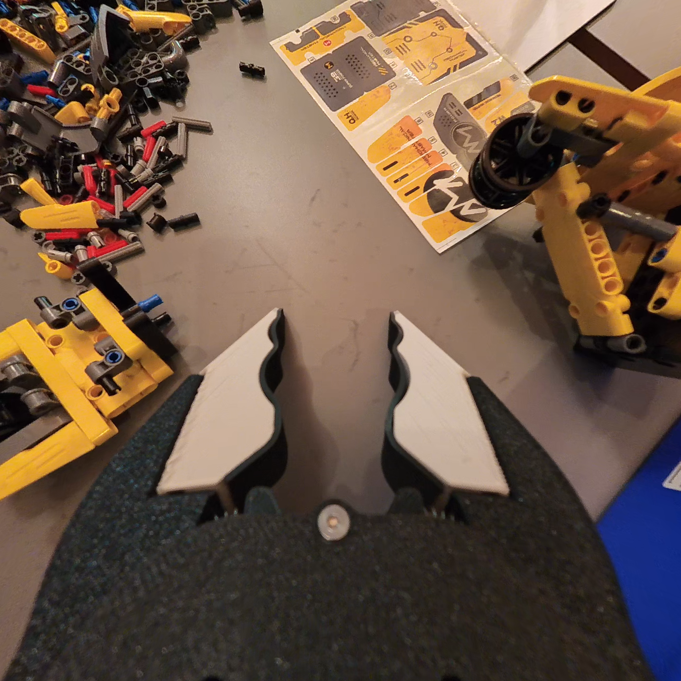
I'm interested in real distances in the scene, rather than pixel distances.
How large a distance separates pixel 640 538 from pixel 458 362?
9.5cm

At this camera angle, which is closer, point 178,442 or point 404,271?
point 178,442

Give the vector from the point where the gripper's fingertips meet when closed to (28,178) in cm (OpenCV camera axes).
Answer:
(-18.4, -8.1, 1.5)

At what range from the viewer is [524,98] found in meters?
0.19

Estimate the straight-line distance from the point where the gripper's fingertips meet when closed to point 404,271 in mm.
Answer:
45

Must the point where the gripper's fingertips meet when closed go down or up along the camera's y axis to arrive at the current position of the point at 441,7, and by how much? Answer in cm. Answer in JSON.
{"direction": "up", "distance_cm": 22.3}

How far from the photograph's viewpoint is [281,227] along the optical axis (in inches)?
6.56

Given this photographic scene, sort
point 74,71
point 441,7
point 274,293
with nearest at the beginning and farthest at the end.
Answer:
1. point 274,293
2. point 74,71
3. point 441,7

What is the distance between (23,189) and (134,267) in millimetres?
75

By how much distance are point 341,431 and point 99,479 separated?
0.314 feet

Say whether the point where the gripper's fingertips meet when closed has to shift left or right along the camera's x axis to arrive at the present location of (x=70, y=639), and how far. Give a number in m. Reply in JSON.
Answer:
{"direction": "left", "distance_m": 0.039}

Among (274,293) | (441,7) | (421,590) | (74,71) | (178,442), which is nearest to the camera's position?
(421,590)

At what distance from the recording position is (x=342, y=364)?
15.0 centimetres

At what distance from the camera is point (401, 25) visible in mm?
200

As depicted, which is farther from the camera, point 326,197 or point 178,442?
point 326,197

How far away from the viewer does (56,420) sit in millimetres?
120

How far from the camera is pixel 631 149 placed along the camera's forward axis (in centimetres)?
10.3

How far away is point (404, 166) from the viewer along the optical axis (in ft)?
0.58

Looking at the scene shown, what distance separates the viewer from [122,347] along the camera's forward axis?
121mm

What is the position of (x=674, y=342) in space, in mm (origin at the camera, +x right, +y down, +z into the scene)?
(124, 1, 106)

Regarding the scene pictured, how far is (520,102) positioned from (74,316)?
0.28 metres

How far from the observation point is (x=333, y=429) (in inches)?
5.59

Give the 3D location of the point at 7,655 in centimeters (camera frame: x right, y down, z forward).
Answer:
(-13.8, 13.0, 11.8)

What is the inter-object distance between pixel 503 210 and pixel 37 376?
25.1 centimetres

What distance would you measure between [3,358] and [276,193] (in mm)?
152

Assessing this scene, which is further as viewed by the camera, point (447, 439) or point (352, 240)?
point (352, 240)

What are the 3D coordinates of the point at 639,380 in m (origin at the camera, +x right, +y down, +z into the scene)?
(0.158, 0.021, 0.151)
